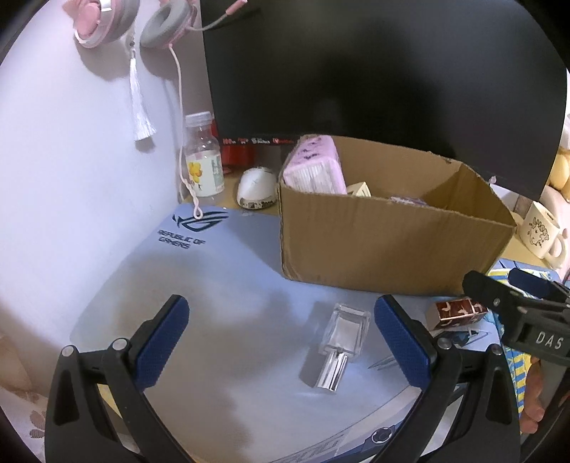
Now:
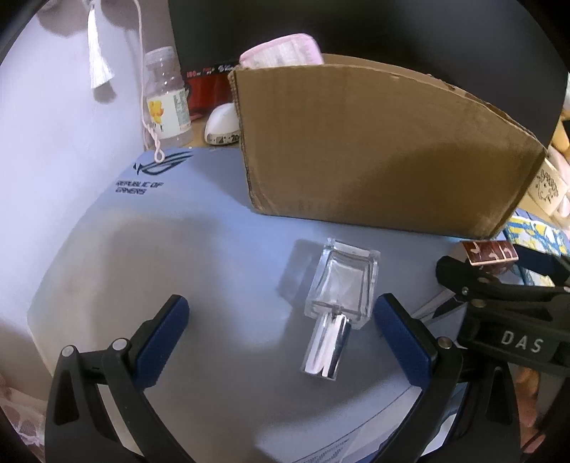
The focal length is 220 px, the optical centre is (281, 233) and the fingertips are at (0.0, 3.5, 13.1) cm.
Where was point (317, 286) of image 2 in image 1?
[328, 334]
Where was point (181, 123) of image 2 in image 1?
[217, 185]
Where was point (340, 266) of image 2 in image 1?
[344, 321]
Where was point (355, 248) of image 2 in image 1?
[354, 310]
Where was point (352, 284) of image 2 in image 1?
[351, 333]
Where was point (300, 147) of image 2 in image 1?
[321, 243]
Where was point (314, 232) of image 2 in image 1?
[328, 295]
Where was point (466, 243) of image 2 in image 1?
[439, 303]
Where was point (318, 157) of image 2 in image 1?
[333, 251]
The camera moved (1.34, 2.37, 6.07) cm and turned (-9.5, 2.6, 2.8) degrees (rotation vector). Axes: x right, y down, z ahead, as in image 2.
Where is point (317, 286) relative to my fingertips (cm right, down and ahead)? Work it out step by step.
In image 1: (328, 334)
Lens distortion: small
Corrected for the turn = (328, 334) rotated by (9.5, -2.6, -2.8) degrees = (319, 290)
Shift in y = 290 - 286 = 4 px, too small to triangulate
Depth ≈ 11.1 cm
Right of the camera = (x - centre x) * depth / focal length = (317 - 281) * 11.1 / 220 = 1.8 cm
Down from the camera = (y - centre y) * depth / focal length = (286 - 233) * 11.1 / 220 = 2.7 cm
From the fingertips = (right, down, depth) - fingertips = (1.8, 2.7, 11.1) - (0.0, 3.5, 13.1) = (1.8, -0.8, -2.0) cm
Between the fingers? maybe
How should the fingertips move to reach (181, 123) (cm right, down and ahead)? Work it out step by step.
In image 1: (217, 185)
Lens distortion: too large to triangulate
Depth ≈ 24.4 cm
Right of the camera ≈ -13.3 cm
Down from the camera ≈ -14.6 cm
From the fingertips = (right, down, depth) - fingertips = (-13.3, -14.6, 24.4) - (0.0, 3.5, 13.1) = (-13.3, -18.1, 11.3) cm
Between the fingers? no
